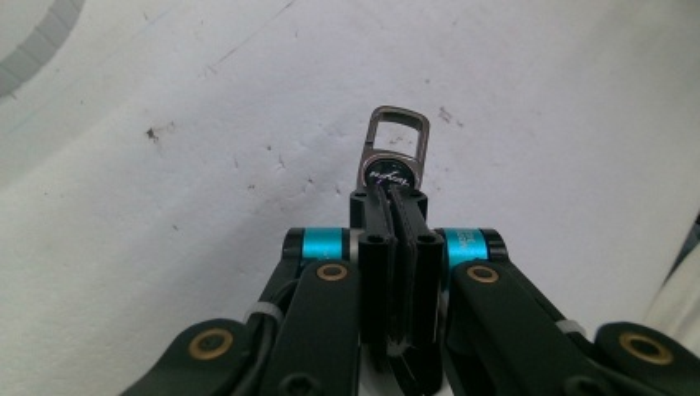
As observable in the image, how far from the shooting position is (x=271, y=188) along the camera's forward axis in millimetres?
169

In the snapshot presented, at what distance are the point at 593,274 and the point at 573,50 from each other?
0.457 feet

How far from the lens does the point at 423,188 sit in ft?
0.612

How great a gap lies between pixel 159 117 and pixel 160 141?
1.1cm

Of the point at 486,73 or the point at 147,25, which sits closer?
the point at 147,25

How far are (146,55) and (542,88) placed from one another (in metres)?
0.217

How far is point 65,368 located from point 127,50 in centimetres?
13.8

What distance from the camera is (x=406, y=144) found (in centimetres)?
18.9

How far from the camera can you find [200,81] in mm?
170

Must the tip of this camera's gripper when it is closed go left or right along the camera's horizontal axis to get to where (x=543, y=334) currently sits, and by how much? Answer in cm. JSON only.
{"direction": "right", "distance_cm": 2.1}

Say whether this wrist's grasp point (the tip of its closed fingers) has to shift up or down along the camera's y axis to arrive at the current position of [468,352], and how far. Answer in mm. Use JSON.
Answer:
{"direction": "down", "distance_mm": 23}

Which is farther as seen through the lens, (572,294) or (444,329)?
(572,294)

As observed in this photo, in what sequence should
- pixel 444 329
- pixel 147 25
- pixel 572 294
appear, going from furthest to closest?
pixel 572 294, pixel 147 25, pixel 444 329

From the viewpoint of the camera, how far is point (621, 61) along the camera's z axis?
0.233m

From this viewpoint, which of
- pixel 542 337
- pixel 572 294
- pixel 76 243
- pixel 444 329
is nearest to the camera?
pixel 542 337

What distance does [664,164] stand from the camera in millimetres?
226

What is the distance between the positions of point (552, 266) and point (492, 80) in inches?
4.36

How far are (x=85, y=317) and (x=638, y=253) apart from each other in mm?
286

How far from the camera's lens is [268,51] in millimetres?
180

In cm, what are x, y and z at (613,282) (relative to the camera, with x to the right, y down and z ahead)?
(15.0, 4.8, 20.3)

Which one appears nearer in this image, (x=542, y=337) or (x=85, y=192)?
(x=542, y=337)

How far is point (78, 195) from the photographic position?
151 mm

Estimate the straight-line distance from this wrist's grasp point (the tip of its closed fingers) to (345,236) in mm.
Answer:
25

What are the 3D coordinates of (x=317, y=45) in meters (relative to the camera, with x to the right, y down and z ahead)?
(-0.017, -0.080, 0.187)

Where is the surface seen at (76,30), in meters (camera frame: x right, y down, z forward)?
(-0.124, -0.076, 0.161)

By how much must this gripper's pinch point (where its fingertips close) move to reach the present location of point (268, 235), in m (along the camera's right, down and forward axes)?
(-0.047, 0.010, 0.052)

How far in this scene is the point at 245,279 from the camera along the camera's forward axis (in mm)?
160
